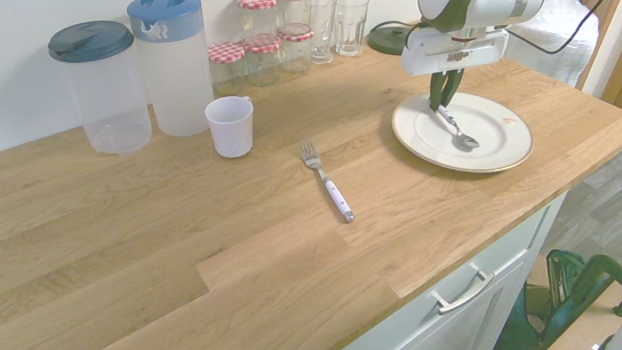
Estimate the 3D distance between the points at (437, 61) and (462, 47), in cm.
5.1
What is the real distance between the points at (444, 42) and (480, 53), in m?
0.088
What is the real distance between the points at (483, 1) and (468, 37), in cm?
15.2
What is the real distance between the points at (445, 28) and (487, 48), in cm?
22.9
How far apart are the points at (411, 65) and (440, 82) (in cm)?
9.2
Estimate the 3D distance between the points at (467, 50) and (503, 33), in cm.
6.7
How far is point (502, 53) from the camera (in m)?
0.818
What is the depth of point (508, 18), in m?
0.630
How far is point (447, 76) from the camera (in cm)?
82.8
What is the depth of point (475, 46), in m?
0.796
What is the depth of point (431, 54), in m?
0.779
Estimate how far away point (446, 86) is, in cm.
85.7
